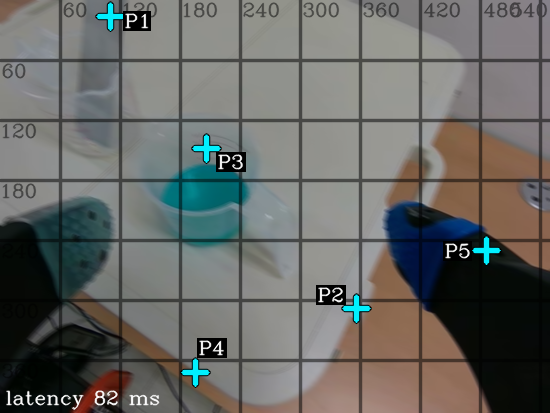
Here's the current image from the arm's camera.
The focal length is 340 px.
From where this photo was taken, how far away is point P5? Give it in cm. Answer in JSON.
{"value_cm": 8}
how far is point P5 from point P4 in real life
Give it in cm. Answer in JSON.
{"value_cm": 25}
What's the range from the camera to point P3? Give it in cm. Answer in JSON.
{"value_cm": 31}
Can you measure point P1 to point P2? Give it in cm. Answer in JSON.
{"value_cm": 34}
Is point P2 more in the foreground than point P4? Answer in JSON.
{"value": false}
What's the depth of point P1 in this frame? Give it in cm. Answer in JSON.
{"value_cm": 29}
